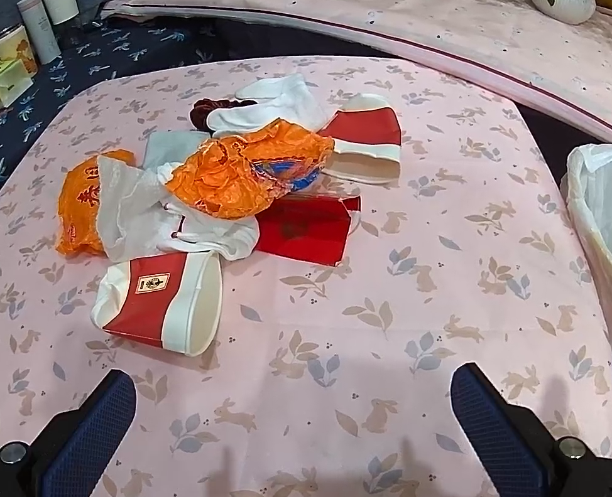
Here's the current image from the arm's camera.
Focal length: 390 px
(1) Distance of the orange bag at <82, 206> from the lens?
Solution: 312 mm
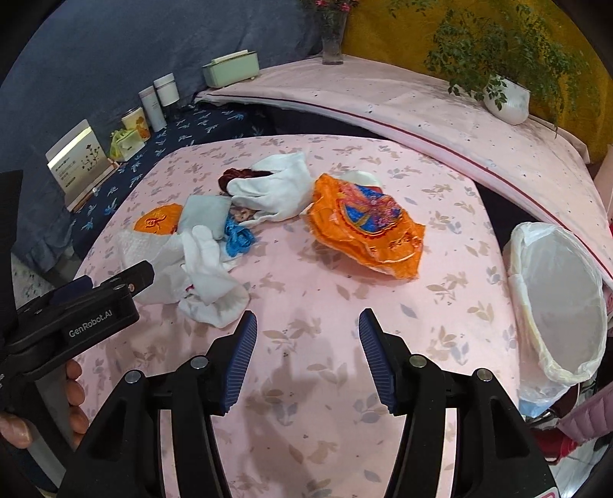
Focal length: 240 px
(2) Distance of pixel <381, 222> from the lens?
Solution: 220 mm
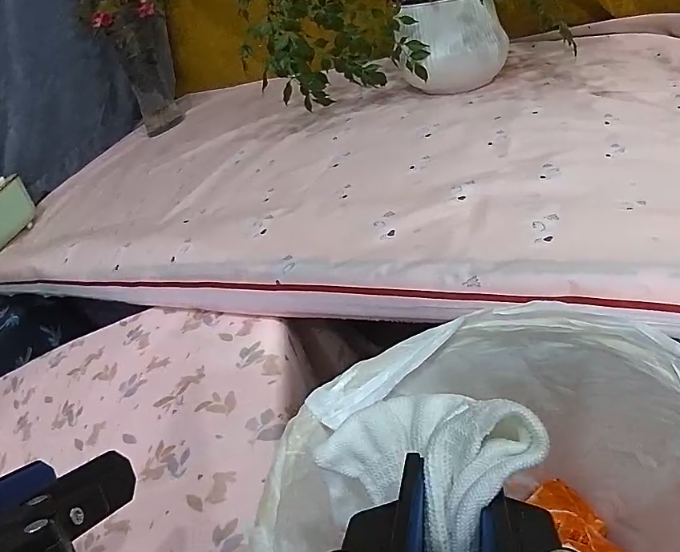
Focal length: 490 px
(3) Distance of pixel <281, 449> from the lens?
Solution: 266 mm
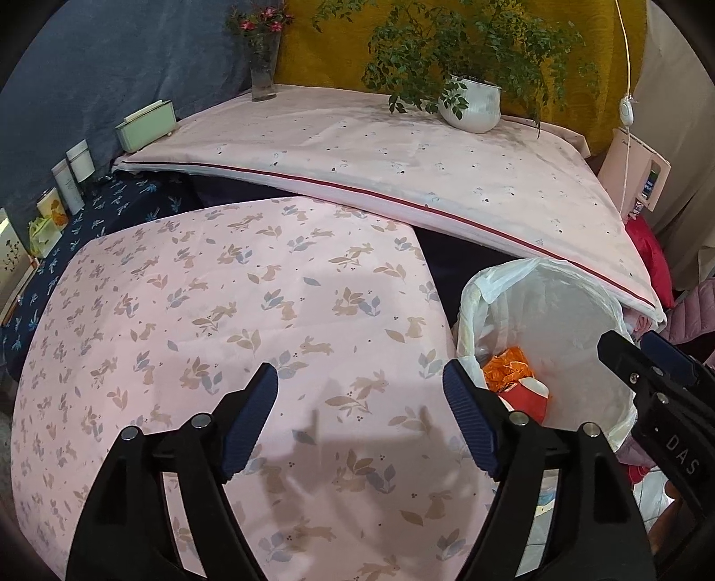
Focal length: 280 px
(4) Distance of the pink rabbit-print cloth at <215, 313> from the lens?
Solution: 254 mm
